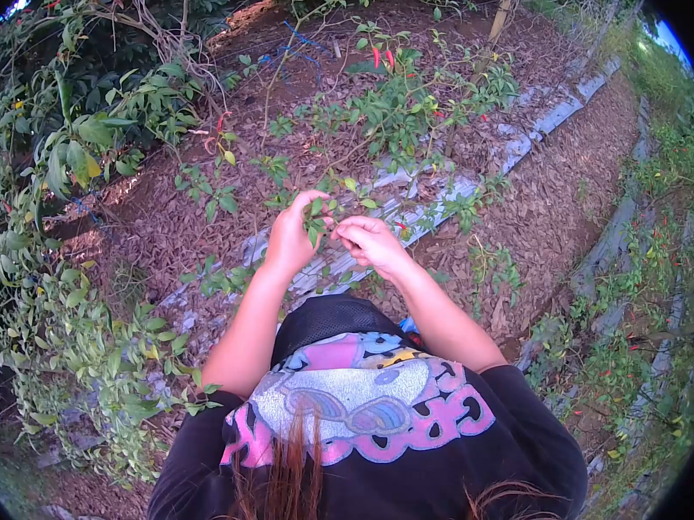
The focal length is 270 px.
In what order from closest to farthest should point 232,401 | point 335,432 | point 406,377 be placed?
point 335,432 → point 406,377 → point 232,401

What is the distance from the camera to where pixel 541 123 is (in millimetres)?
1489

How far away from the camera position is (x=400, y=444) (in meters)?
0.175

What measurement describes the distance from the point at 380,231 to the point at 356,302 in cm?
13.4

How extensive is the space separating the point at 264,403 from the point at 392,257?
0.844ft

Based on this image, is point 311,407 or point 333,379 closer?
point 311,407

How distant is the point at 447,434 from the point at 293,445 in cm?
12.6

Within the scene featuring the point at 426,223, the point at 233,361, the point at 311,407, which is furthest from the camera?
the point at 426,223

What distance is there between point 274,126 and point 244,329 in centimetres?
166.8

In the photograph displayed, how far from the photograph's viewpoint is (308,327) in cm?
42.1

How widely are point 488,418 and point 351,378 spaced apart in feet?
0.503

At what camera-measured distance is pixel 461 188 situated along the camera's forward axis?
138.8 cm

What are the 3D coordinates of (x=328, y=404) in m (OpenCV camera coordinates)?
(-0.016, 0.138, 0.227)

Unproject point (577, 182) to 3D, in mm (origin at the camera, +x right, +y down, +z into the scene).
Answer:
(1812, -598, 1426)

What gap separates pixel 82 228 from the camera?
1.613 meters

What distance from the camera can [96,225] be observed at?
1.532 metres

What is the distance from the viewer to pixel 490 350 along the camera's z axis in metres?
0.337

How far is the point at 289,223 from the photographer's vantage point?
1.157 ft

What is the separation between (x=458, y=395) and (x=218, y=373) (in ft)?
1.018

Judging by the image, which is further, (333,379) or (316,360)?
(316,360)

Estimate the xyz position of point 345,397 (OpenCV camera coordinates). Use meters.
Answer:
(0.000, 0.140, 0.245)

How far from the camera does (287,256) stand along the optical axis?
1.168ft

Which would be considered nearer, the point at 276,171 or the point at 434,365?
the point at 434,365
